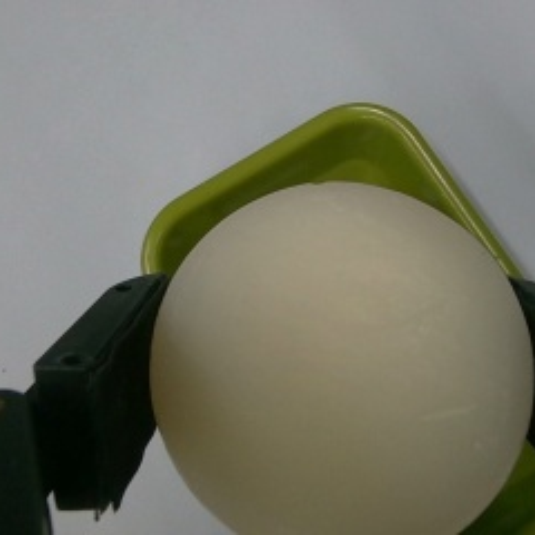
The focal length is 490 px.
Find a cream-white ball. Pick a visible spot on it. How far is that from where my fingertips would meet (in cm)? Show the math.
Where the fingertips would meet: at (320, 304), depth: about 11.2 cm
Cream-white ball: at (344, 353), depth: about 7.1 cm
Ahead = object depth - fingertip depth = 7.1 - 11.2 = -4.1 cm
Right of the fingertips: about 0.0 cm
Down from the fingertips: about 0.4 cm
Straight-line distance = sqrt(ahead^2 + right^2 + down^2) = sqrt((-4.1)^2 + 0.0^2 + 0.4^2) = 4.1 cm
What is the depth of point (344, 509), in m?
0.069
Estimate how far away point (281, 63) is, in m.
0.188
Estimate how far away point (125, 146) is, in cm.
19.1
